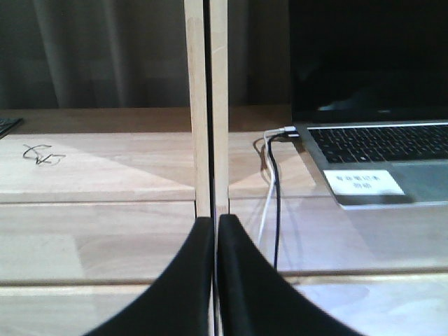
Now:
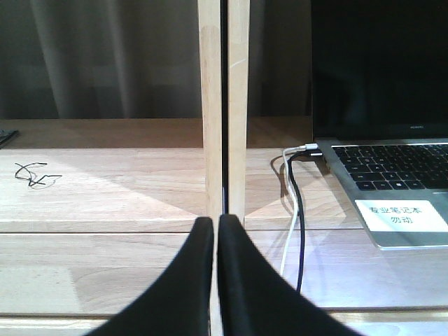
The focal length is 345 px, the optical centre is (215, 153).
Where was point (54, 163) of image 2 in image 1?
[58, 145]
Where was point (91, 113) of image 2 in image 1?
[89, 105]
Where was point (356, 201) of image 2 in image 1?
[324, 171]
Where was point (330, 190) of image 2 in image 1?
[304, 164]
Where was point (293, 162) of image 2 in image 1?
[273, 143]
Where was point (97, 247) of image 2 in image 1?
[99, 215]
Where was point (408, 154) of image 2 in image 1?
[374, 134]
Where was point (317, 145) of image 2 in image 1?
[294, 128]
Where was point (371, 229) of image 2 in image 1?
[336, 194]
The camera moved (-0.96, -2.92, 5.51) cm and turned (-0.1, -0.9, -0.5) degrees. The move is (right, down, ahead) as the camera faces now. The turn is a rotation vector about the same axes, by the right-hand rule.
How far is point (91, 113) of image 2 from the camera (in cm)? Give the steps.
Same point in image 1: (89, 105)
Lens distortion: small
Corrected for the turn = (89, 105) rotated by (0.1, 0.9, 0.5) degrees = (96, 104)
Parallax in y = 104 - 113 = -9 px, too small to triangulate
Depth by eye ≈ 74.6 cm
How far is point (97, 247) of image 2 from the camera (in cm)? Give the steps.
Same point in image 1: (99, 215)
Lens distortion: small
Corrected for the turn = (99, 215) rotated by (0.1, 0.9, 0.5) degrees = (105, 213)
Parallax in y = 213 - 247 = -34 px
Pixels from centre = 213 - 153 = 60 px
Depth = (focal length × move down - pixels from centre × move ahead) / parallax = (345 × (-2.92) - 60 × 5.51) / (-34) = (-1007.4 - 330.6) / (-34) = -1338 / (-34) = 39.4 cm
